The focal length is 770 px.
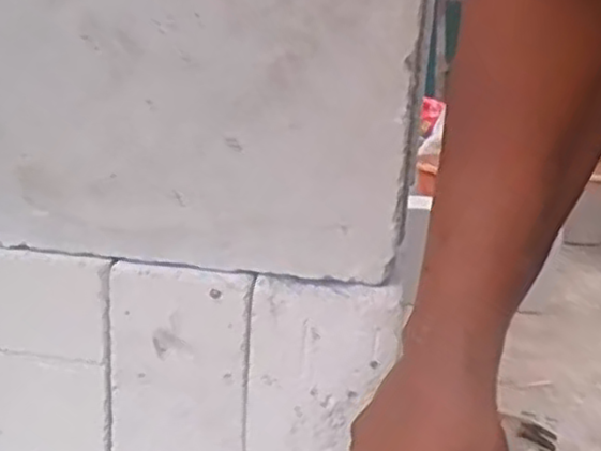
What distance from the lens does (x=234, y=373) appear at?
1.727 ft

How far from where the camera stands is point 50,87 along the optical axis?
50.5 centimetres

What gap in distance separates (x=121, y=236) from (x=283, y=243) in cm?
11.3

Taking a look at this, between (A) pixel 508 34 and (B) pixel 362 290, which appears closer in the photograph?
(A) pixel 508 34

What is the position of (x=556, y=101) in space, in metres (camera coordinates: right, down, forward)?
(0.128, -0.063, 0.397)

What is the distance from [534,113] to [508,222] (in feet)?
0.19

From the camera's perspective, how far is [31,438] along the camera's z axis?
1.863 ft

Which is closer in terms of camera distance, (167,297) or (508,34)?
(508,34)

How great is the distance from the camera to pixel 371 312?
500 mm

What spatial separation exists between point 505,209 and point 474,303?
5.1 cm

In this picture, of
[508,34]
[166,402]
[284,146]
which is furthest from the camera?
[166,402]

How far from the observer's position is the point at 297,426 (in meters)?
0.53

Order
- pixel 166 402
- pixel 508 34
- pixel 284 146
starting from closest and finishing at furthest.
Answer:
pixel 508 34, pixel 284 146, pixel 166 402

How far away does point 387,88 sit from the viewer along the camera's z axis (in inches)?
18.46

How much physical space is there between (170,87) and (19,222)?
14.9cm

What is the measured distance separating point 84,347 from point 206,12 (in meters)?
0.25

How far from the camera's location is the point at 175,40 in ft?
1.58

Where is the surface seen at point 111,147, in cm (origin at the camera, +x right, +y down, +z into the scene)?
(-12.7, -5.3, 50.8)

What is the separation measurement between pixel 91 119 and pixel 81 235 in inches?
3.19

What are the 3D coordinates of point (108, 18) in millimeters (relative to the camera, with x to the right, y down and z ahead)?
(-123, -132, 483)

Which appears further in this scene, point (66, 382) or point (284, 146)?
point (66, 382)

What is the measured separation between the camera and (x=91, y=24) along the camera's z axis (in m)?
0.48

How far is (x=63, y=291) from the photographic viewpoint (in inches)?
20.93
